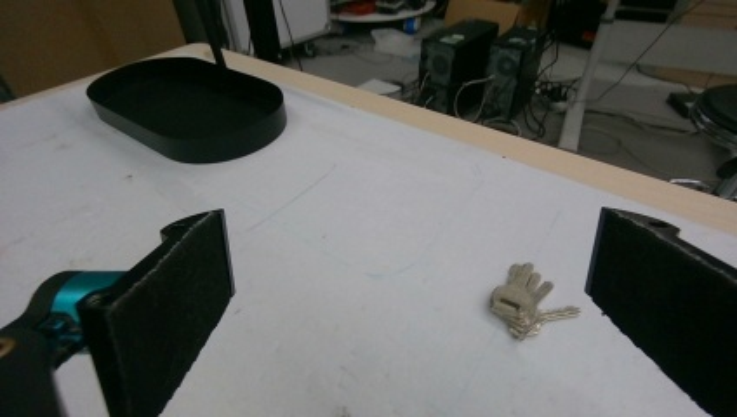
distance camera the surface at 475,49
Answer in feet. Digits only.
5
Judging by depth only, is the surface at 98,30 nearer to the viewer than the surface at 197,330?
no
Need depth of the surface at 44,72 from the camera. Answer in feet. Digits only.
5
